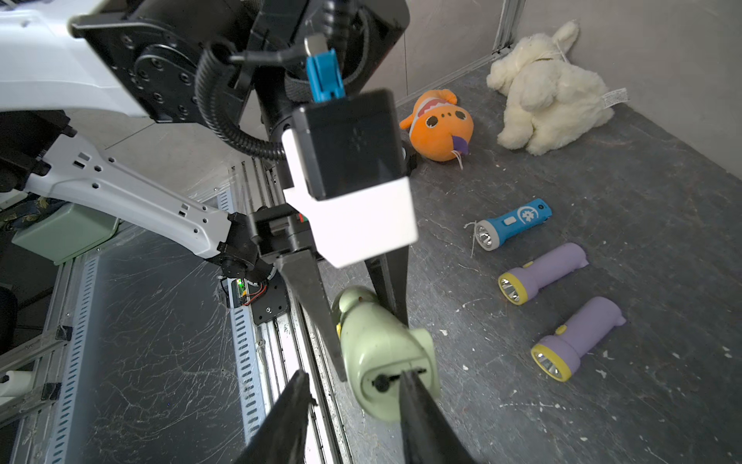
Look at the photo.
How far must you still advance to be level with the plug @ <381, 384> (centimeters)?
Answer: 0.9 cm
